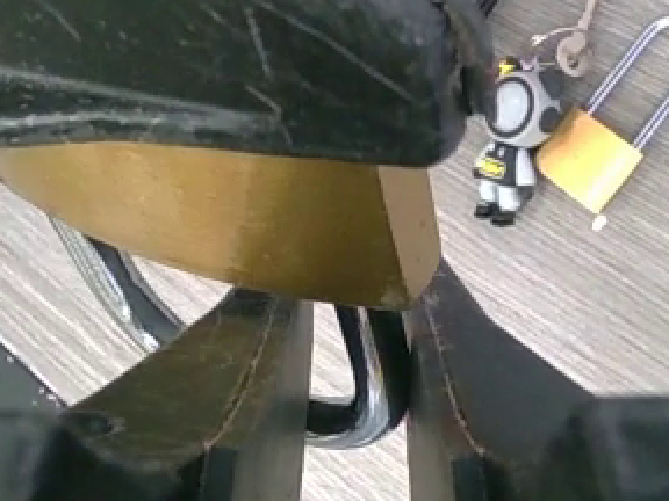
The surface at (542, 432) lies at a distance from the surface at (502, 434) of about 3mm.
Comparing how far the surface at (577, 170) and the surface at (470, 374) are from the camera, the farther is the surface at (577, 170).
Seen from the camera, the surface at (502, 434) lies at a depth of 73mm.
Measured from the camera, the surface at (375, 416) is 132mm away.
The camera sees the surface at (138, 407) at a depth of 82mm.
